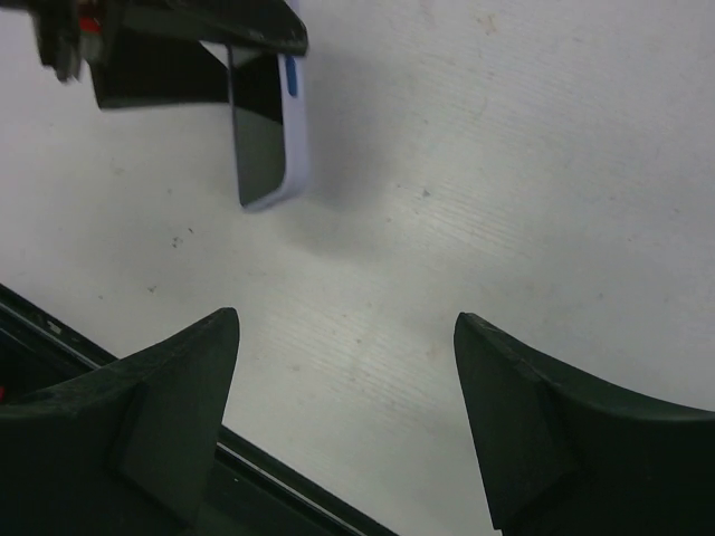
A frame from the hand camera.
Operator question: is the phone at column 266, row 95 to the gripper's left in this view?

yes

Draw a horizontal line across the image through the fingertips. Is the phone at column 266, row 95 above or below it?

above

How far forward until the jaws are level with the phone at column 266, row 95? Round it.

roughly 5in

